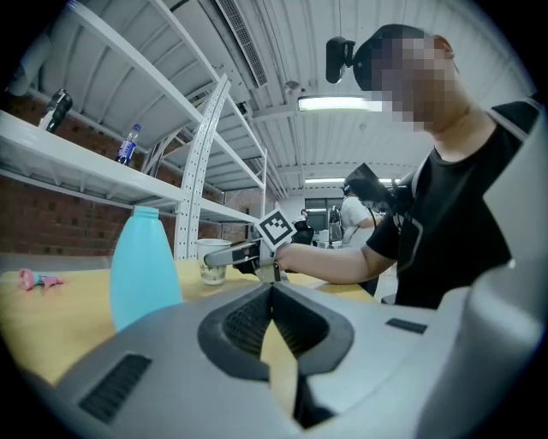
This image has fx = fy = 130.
camera depth of the spot at pixel (213, 165) (m) = 0.984
the spot at pixel (210, 117) distance to camera (m) = 0.565
the spot at pixel (203, 289) z-depth (m) = 0.231
the spot at pixel (170, 242) camera depth (m) = 0.976
